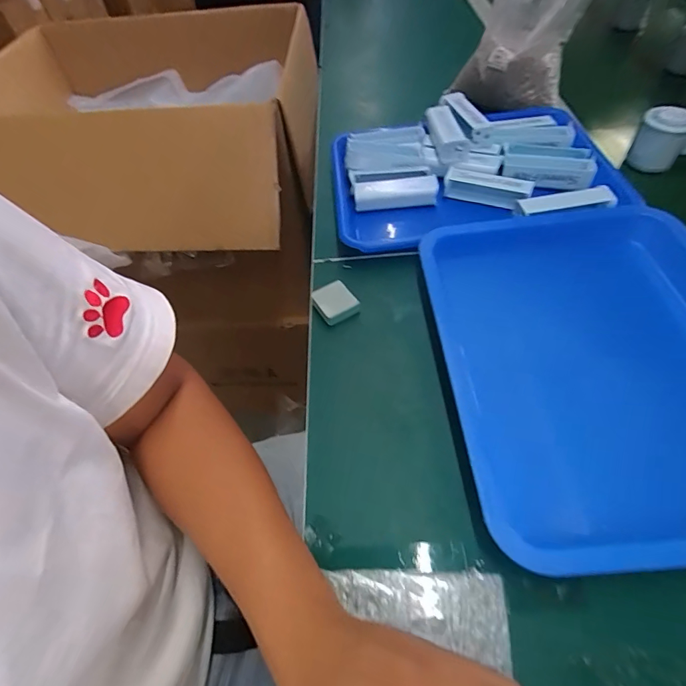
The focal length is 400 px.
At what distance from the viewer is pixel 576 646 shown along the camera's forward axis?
250 mm

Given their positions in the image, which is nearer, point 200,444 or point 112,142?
point 200,444

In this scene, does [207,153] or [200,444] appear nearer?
[200,444]

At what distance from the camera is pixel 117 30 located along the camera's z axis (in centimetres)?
106.1

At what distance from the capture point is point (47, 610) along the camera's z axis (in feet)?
0.644

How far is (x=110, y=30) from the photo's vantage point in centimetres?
105.4

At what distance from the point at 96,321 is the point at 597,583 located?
14.13 inches

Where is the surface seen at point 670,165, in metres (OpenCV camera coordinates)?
(0.435, -0.236, 0.538)

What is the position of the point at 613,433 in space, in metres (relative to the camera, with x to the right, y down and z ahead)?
(0.293, 0.098, 0.438)

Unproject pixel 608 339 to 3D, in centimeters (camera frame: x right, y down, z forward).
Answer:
(28.5, -0.4, 43.3)

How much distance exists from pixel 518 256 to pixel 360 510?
0.311 meters

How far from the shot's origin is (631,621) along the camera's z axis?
0.253 meters

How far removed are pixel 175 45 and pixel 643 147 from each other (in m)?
1.023

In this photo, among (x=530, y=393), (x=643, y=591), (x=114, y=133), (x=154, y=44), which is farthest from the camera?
(x=154, y=44)

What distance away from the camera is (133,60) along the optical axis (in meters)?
1.074

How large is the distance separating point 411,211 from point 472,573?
1.331 feet

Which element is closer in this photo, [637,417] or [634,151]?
[637,417]

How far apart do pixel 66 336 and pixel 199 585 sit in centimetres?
24.0

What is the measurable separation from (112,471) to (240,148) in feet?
1.333

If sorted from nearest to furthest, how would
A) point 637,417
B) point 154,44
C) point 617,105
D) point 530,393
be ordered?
1. point 637,417
2. point 530,393
3. point 617,105
4. point 154,44

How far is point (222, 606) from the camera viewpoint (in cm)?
36.2

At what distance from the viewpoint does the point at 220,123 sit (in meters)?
0.498

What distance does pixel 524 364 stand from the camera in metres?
0.481
